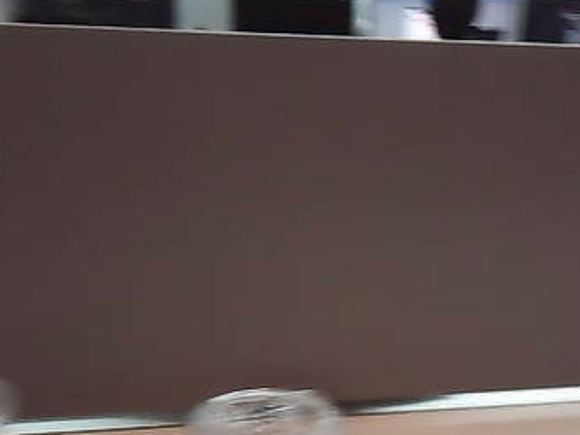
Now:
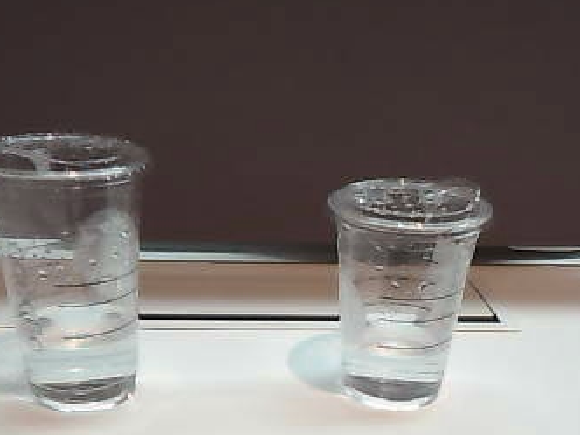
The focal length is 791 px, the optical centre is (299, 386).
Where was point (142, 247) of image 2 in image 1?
[19, 423]
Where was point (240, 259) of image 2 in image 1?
[119, 425]
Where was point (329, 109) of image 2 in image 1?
[196, 292]
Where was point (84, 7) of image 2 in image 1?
out of view
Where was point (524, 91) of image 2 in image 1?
[375, 269]
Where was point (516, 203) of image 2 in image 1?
[376, 362]
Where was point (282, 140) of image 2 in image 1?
[153, 321]
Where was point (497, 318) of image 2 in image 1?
out of view
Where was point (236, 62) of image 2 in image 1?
[104, 256]
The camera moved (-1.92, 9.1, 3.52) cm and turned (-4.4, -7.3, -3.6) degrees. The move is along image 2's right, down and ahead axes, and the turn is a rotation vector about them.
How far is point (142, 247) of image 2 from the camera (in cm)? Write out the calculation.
In image 1: (19, 423)
Lens distortion: small
Corrected for the turn = (19, 423) rotated by (4.4, 7.3, 3.6) degrees = (128, 348)
Disparity in y = 348 - 247 = 101 px
Pixels from centre = 348 - 386 = -38 px
Depth = (focal length * move down - pixels from centre * move ahead) / disparity = (791 * 9.1 - (-38) * 3.52) / 101 = (7198.1 - (-133.76)) / 101 = 7331.86 / 101 = 72.6 cm
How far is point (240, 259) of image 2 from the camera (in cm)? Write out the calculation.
In image 1: (119, 425)
Lens distortion: small
Corrected for the turn = (119, 425) rotated by (4.4, 7.3, 3.6) degrees = (222, 356)
Disparity in y = 356 - 259 = 97 px
Pixels from centre = 356 - 386 = -30 px
Depth = (focal length * move down - pixels from centre * move ahead) / disparity = (791 * 9.1 - (-30) * 3.52) / 97 = (7198.1 - (-105.6)) / 97 = 7303.7 / 97 = 75.3 cm
